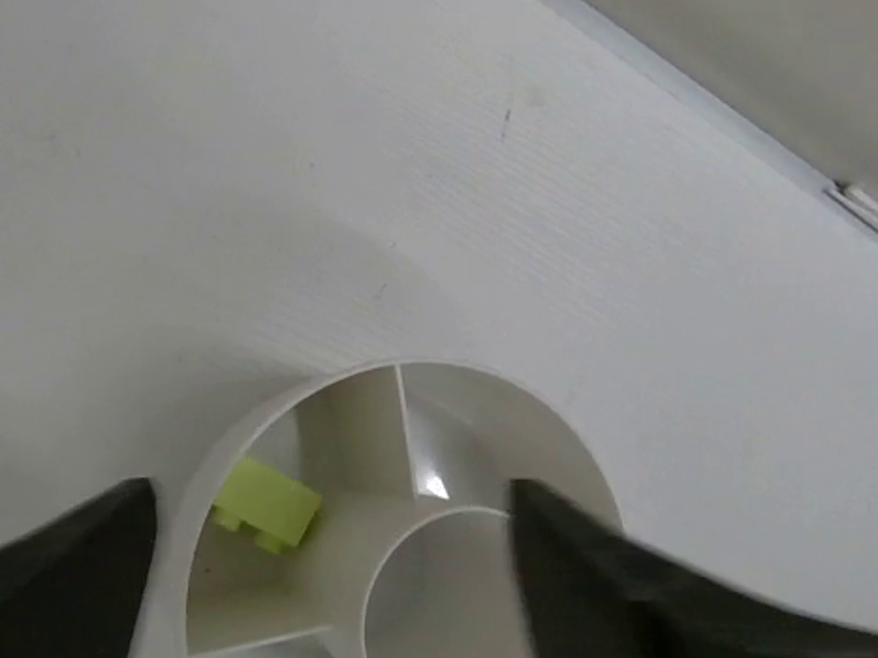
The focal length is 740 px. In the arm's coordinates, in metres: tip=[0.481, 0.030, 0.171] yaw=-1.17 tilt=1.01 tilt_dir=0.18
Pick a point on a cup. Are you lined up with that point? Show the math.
Cup: at (356, 425)
Spot straight below the gripper: (242, 487)
Error right in the image ≈ 0.039 m
Error up in the image ≈ 0.020 m
Image right, in the arm's axes = (cos(yaw), sin(yaw)) = (cos(-1.17), sin(-1.17)) = (0.390, -0.921)
Image up, in the arm's axes = (-sin(yaw), cos(yaw)) = (0.921, 0.390)
Move = error right × image right + error up × image up = 0.039 × (0.390, -0.921) + 0.020 × (0.921, 0.390) = (0.034, -0.028) m
New position = tip + move = (0.481, 0.030) + (0.034, -0.028) = (0.515, 0.002) m
Length of the move = √(0.034² + (-0.028)²) = 0.044 m
Lined up (within 0.02 m)? 0.044 ≥ 0.02, so no
